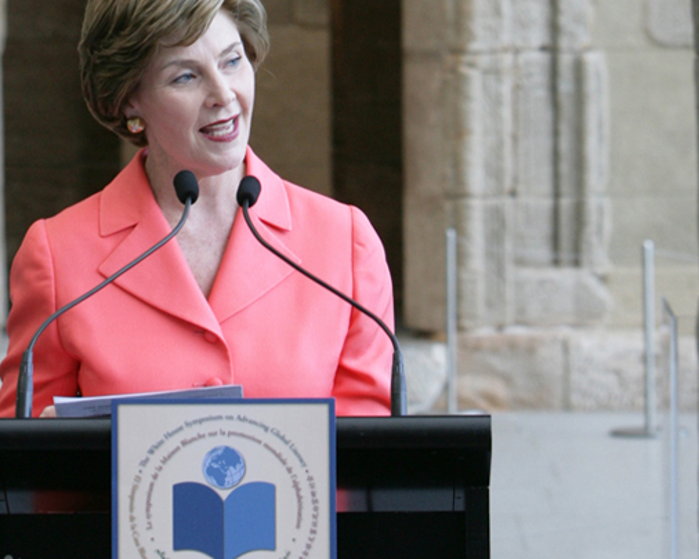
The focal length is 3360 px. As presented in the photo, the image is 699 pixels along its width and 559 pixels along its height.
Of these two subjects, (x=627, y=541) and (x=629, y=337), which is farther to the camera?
(x=629, y=337)

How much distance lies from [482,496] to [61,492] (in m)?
0.57

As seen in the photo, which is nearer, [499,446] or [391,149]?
[499,446]

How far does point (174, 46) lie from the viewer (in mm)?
5457

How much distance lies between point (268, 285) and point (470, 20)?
1081 centimetres

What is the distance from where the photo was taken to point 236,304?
559 centimetres

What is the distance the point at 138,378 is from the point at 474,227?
440 inches

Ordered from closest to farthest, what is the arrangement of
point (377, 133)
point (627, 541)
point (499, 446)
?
point (627, 541) → point (499, 446) → point (377, 133)

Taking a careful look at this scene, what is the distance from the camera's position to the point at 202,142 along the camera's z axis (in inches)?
217

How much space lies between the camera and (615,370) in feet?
54.6

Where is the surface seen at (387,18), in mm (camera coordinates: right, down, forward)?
(214, -1469, 18875)

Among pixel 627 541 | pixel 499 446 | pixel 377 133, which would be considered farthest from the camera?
pixel 377 133

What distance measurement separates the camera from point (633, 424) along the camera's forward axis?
16211 millimetres

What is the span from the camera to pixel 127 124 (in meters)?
5.73

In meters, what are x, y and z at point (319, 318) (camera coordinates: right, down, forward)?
(-0.05, 0.06, 5.62)

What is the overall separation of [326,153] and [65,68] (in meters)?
1.80

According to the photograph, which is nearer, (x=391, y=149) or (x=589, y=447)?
(x=589, y=447)

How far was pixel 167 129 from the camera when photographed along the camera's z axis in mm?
5537

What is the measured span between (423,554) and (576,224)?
494 inches

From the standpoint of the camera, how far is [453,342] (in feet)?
51.9

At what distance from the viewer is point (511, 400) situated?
16.7 m

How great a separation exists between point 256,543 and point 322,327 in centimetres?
123

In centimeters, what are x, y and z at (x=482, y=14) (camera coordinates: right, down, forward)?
(65, -129, 1636)
